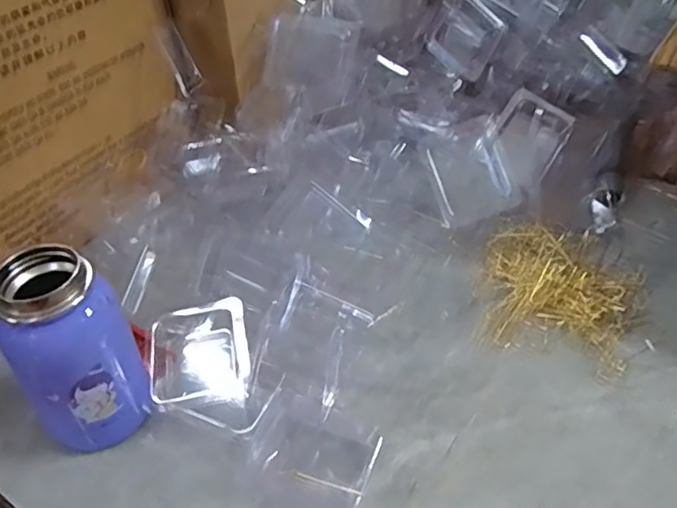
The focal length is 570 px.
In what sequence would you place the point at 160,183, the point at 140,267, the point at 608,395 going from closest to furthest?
the point at 608,395 → the point at 140,267 → the point at 160,183

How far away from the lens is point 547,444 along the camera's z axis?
0.40m

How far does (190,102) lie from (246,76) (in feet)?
0.22

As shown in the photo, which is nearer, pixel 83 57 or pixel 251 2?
pixel 83 57

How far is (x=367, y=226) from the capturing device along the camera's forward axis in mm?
571

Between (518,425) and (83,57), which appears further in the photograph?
(83,57)

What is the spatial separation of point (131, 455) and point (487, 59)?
543 millimetres

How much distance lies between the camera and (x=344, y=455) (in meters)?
0.40

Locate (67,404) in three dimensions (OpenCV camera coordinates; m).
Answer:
(-0.173, 0.096, 0.360)

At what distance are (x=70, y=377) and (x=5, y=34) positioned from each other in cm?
29.1

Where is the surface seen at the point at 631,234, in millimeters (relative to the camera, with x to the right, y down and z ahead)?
(286, -20, 576)

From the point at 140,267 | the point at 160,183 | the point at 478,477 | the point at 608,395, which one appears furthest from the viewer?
the point at 160,183

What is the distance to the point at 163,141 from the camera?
2.011 feet

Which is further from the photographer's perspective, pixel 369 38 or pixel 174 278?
pixel 369 38

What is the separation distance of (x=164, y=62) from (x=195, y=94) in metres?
0.05

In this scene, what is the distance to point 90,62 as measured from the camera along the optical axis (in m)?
0.53

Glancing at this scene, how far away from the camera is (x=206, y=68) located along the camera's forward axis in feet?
2.04

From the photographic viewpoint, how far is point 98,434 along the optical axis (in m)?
0.39

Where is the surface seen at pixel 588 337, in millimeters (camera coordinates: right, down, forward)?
(197, 66, 462)

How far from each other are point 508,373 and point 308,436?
0.534 feet

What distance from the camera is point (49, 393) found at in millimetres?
351

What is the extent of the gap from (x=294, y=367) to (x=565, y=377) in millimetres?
207

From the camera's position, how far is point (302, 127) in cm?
60.8
